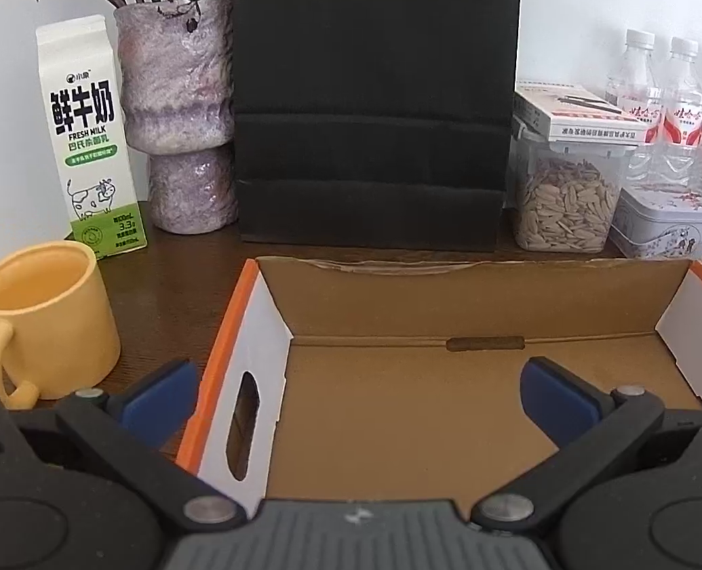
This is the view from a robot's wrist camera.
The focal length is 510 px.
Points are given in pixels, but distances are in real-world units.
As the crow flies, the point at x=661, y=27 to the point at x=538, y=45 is 15.8cm.
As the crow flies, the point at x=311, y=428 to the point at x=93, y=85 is 34.2cm.
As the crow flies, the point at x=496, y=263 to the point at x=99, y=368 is 27.8cm.
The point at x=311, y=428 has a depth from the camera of 29.4cm.
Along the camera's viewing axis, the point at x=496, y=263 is 32.2cm out.
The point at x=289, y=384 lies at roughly 32.5cm from the camera.
